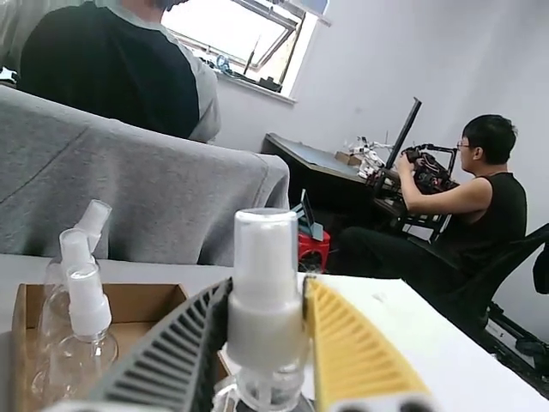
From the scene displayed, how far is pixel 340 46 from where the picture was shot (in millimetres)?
2567

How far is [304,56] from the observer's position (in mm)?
2496

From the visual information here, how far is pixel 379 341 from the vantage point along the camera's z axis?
0.096m

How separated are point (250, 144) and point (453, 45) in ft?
5.521

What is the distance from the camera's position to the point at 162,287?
423mm

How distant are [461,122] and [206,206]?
3042mm

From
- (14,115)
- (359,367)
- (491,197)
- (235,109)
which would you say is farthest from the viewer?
(235,109)

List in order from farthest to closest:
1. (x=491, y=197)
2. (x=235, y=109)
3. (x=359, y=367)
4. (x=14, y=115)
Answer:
(x=235, y=109)
(x=491, y=197)
(x=14, y=115)
(x=359, y=367)

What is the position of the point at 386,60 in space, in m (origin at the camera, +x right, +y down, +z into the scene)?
(0.825, -1.014, 2.733)

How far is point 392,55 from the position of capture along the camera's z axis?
8.965ft

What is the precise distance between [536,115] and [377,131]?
102.0 centimetres

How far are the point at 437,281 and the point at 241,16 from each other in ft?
5.907

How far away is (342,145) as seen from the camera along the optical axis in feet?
9.505

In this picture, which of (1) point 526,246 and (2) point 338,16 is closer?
(1) point 526,246

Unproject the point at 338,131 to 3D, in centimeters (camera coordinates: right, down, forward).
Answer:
(50.9, -53.7, 283.9)

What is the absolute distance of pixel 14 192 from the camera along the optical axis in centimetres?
42.8

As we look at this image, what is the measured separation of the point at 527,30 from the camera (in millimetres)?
2680

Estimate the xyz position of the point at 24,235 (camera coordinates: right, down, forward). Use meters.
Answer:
(-0.281, 0.035, 0.448)

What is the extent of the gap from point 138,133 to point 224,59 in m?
2.036

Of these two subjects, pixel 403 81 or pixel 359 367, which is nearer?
pixel 359 367

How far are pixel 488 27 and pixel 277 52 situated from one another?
165.8 cm

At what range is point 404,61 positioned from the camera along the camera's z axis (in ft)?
9.141
